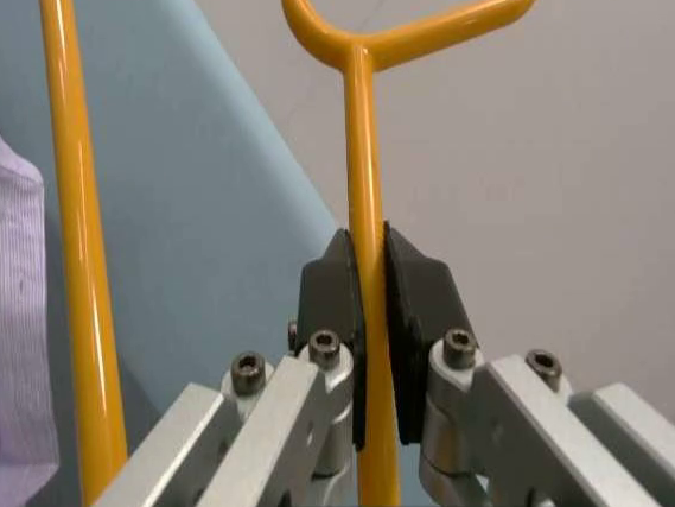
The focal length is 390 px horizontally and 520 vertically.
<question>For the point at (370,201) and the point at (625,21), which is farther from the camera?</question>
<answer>the point at (625,21)</answer>
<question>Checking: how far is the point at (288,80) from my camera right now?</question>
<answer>0.752 m</answer>
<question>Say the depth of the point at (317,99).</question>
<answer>0.741 m</answer>
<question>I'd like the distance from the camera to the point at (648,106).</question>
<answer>0.633 m</answer>
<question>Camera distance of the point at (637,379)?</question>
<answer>0.630 m</answer>
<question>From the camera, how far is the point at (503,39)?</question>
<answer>0.678 m</answer>
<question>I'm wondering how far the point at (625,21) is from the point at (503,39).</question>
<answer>0.190 m</answer>
